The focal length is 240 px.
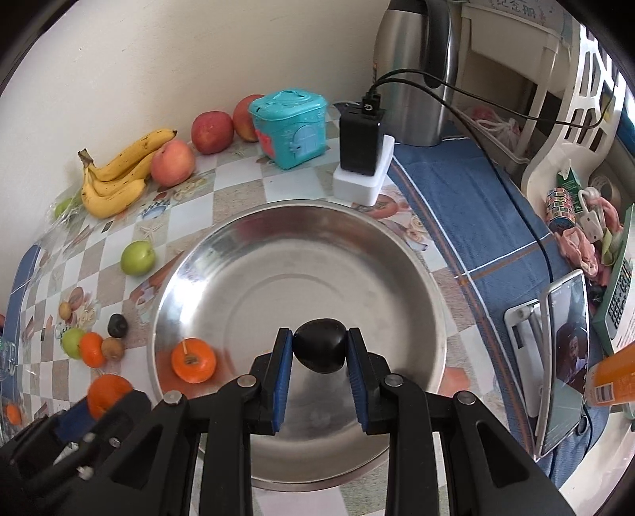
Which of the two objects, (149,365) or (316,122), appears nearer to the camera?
(149,365)

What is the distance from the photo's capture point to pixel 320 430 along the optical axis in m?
0.15

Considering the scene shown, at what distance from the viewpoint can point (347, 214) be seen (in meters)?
0.21

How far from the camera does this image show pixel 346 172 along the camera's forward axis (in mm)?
239

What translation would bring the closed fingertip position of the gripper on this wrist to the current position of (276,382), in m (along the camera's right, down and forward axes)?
(-0.016, 0.004, -0.047)

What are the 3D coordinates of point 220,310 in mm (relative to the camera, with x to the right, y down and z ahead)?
(-86, 34, 205)

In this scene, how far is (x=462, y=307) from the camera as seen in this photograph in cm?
18.8

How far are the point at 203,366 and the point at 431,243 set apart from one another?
232 millimetres

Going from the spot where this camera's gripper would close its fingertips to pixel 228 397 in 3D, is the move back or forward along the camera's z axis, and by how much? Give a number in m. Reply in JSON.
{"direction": "back", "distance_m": 0.059}

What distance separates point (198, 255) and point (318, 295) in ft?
0.38

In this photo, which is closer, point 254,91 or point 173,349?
point 173,349

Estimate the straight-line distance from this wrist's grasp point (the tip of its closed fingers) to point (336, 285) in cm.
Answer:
8.5

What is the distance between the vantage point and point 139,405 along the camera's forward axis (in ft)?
0.28

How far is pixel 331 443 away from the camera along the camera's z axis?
144mm

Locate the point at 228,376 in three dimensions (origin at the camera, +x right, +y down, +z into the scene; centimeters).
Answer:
(-7.2, 8.5, 17.7)

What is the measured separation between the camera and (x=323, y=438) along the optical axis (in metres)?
0.15

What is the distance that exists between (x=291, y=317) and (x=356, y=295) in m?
0.06

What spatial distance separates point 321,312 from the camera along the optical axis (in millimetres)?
199

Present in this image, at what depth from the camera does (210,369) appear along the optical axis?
0.17 m

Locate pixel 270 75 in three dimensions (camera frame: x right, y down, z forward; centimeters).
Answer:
(-8.0, -34.4, 31.5)

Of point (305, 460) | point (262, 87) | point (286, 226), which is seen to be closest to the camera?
point (305, 460)

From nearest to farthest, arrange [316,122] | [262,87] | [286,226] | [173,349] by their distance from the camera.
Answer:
[173,349] → [286,226] → [316,122] → [262,87]

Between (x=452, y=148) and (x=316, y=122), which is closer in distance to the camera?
(x=316, y=122)

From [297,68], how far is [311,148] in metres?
0.21

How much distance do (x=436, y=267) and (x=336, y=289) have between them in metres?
0.10

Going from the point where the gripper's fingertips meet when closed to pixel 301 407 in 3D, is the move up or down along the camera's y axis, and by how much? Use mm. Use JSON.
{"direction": "down", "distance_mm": 64}

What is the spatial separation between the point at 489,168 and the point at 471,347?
0.28 m
